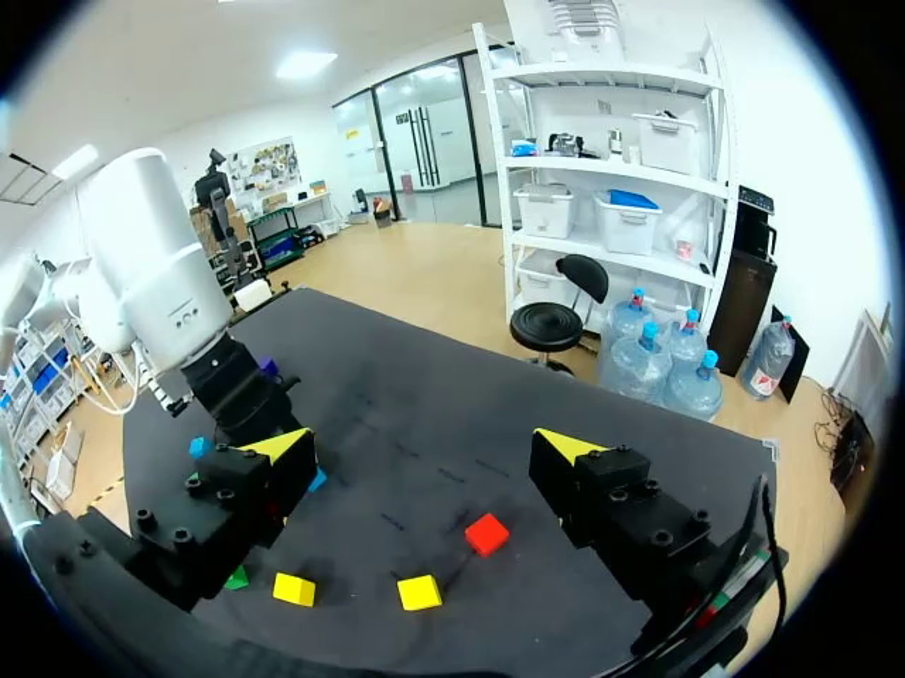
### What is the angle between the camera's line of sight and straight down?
53°

